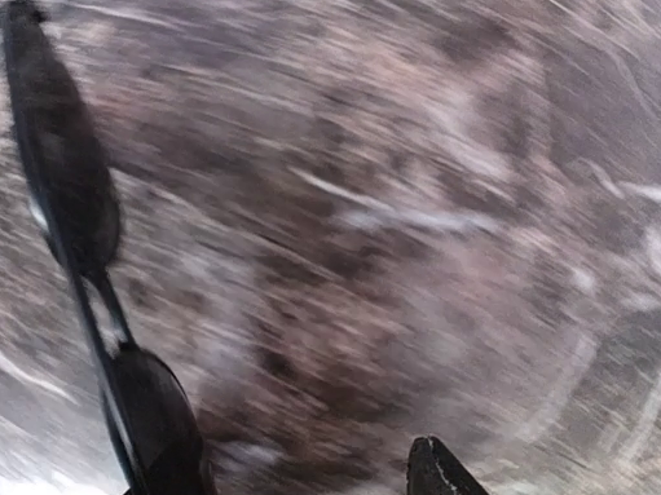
<question>How far back from the lens is the point at [183, 158]?</question>
<answer>Approximately 0.111 metres</answer>
<question>Estimate how far from the lens the point at [493, 261] is.</question>
<answer>Approximately 0.125 metres</answer>
<question>How far are the point at [162, 337] and the point at [183, 158] from each other?</question>
<answer>Approximately 0.047 metres</answer>
<question>Would you say the point at [589, 301] sits under 0.2 metres away from the camera? Reply YES or NO.</question>
<answer>YES</answer>
